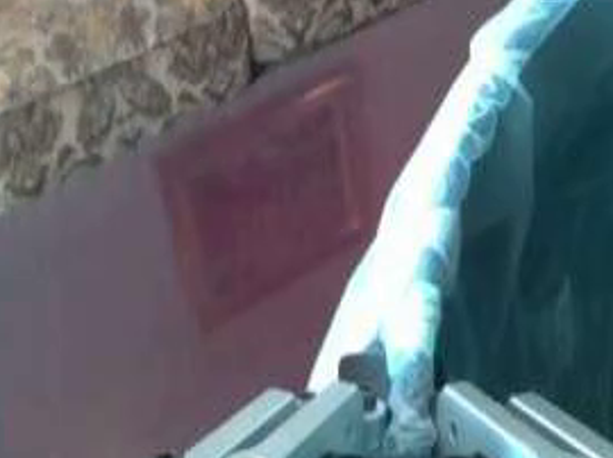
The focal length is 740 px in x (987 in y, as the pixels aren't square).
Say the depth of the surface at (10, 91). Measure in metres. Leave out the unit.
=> 1.276
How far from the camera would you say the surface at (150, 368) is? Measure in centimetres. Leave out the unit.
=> 75.0
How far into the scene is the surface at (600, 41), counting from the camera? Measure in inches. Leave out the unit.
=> 9.0
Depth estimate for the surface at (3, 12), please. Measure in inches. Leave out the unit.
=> 54.8
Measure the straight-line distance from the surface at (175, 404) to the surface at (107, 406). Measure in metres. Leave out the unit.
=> 0.067
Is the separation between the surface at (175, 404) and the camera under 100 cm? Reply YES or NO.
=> YES
